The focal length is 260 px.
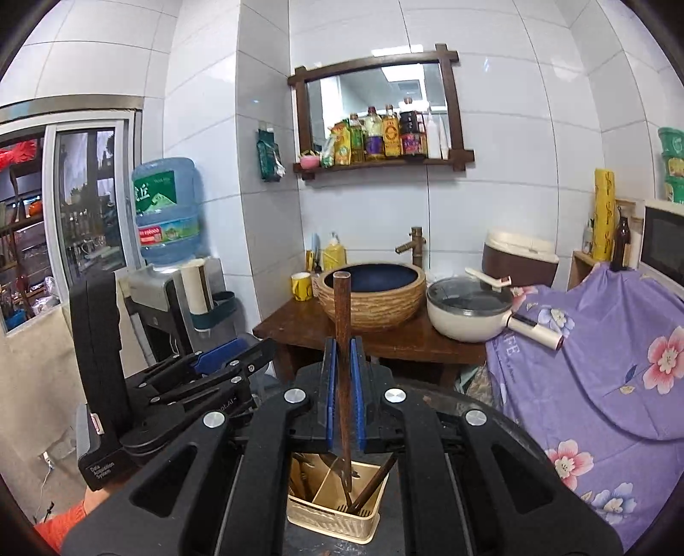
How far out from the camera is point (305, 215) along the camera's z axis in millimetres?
1232

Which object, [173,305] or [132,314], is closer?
[173,305]

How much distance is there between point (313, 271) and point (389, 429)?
113.9 centimetres

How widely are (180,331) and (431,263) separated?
1034mm

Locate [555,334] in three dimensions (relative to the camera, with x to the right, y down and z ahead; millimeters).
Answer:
(553, 151, 500)

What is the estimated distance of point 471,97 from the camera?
806 mm

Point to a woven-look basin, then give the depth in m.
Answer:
(372, 294), 0.770 m

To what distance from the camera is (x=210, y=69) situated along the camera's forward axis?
0.72 metres

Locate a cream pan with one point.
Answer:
(465, 309)

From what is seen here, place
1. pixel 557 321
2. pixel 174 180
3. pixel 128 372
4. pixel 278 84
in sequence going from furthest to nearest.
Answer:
pixel 278 84
pixel 128 372
pixel 174 180
pixel 557 321

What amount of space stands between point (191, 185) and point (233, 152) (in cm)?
20.7

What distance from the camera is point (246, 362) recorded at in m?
0.17

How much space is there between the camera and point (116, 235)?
813mm

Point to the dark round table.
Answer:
[505, 421]

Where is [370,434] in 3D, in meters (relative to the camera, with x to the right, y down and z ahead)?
(0.009, 0.046, 0.067)

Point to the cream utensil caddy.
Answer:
[331, 519]

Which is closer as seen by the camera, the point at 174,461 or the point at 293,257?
the point at 174,461

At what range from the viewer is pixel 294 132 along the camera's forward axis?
43.75 inches

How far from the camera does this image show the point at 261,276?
98.4 cm

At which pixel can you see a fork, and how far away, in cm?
(342, 342), 12.0 cm

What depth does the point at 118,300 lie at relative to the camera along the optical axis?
0.80m

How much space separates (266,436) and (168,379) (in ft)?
0.51
